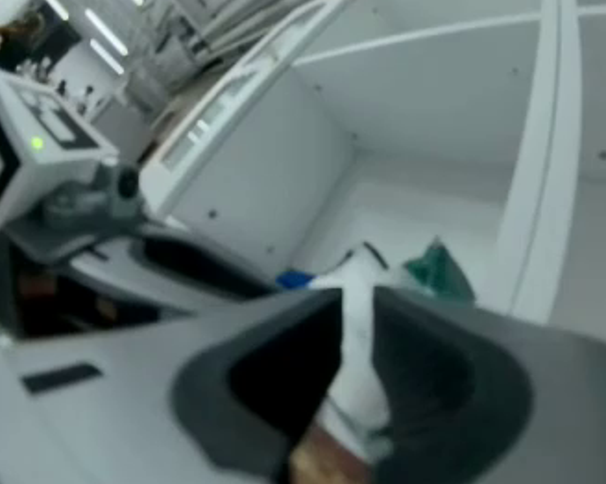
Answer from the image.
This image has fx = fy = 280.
Point to a white divider.

[544, 148]

